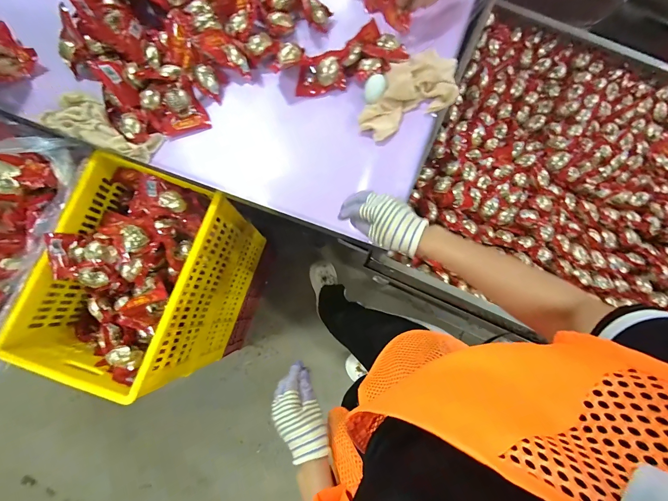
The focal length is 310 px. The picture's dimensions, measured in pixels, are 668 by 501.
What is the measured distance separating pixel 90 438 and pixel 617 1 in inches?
109.83

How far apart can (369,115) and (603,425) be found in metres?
0.618

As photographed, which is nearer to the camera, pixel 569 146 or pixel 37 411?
pixel 569 146

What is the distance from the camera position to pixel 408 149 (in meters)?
0.689

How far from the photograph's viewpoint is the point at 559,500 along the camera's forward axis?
0.147 m

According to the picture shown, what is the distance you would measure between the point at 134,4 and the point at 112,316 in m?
0.713

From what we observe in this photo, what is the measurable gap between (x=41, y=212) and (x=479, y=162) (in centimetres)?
101.0

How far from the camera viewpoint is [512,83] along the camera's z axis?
857 millimetres

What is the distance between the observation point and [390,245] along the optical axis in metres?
0.463

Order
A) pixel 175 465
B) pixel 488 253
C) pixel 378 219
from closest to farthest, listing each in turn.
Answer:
pixel 488 253, pixel 378 219, pixel 175 465

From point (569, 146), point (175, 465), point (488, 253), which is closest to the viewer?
point (488, 253)

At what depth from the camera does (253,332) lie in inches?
53.29

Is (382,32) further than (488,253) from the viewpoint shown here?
Yes

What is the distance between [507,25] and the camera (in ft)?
2.897

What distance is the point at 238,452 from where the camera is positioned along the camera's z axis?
1270mm

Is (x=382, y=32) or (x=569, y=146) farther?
(x=569, y=146)

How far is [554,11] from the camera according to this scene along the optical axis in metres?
1.387

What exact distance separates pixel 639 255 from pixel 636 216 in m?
0.106

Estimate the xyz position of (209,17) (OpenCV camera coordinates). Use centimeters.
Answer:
(-27.5, -51.5, 68.7)

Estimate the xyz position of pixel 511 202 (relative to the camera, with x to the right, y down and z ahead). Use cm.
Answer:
(46.8, -12.5, 82.0)

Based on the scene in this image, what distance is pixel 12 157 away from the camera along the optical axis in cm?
65.7

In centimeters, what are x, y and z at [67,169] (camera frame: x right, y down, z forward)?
(-57.3, -17.5, 66.7)

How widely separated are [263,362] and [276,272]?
15.49 inches
